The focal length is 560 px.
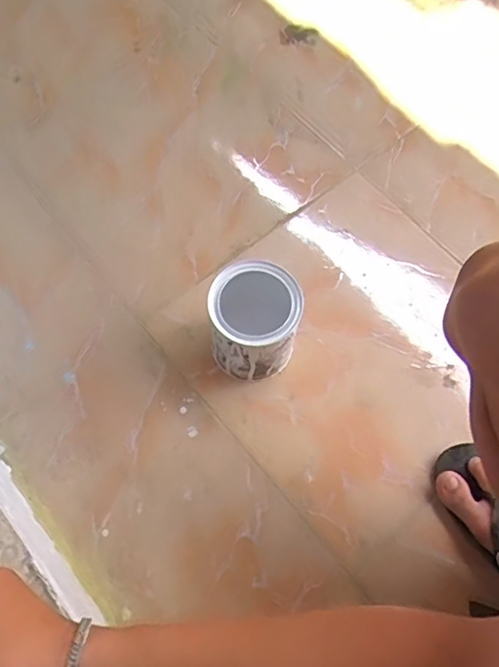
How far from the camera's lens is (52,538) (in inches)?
25.30

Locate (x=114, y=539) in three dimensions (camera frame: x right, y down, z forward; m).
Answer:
(-0.153, 0.234, 0.645)

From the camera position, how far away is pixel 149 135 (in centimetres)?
86.4

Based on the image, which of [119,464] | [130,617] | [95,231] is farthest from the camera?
[95,231]

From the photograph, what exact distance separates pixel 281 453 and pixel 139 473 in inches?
6.77

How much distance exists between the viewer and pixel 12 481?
66.5cm

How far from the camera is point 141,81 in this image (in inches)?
35.68

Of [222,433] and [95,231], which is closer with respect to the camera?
[222,433]

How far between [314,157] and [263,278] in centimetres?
31.0

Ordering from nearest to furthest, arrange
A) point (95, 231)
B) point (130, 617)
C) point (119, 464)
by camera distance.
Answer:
1. point (130, 617)
2. point (119, 464)
3. point (95, 231)

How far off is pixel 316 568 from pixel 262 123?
2.138 ft

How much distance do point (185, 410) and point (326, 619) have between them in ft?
1.255

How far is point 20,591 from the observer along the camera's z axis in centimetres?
38.7

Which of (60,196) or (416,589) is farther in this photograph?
(60,196)

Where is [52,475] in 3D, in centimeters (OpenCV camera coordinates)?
(-23.4, 16.9, 67.4)

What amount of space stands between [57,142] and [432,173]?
0.580m

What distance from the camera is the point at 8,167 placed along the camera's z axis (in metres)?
0.836

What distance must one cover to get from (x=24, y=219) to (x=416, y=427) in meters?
0.613

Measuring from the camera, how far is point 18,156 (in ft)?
2.770

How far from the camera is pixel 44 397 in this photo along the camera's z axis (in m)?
0.709

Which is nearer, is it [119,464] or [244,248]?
[119,464]

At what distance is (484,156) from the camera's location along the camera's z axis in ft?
4.956

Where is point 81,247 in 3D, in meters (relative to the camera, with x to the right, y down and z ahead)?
(-0.238, -0.122, 0.792)
